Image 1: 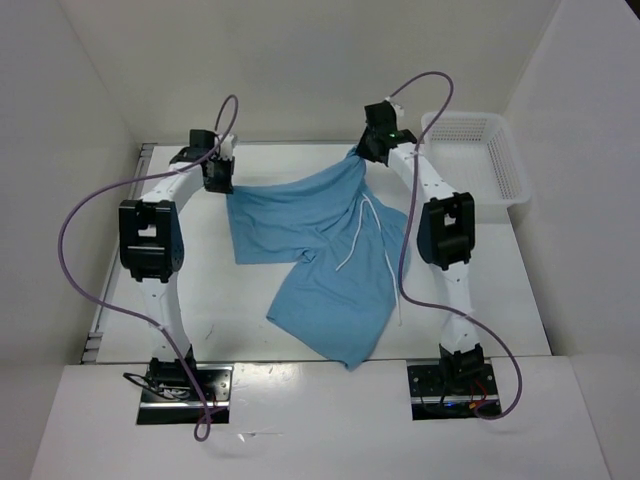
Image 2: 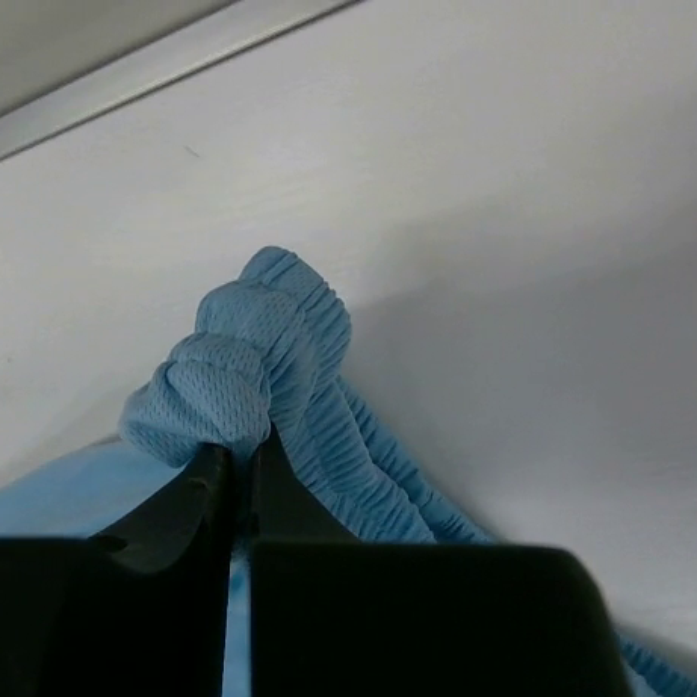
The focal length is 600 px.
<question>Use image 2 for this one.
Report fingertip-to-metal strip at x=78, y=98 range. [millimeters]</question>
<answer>226 mm</answer>
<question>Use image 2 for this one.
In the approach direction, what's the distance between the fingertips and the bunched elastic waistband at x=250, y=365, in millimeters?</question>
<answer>8 mm</answer>
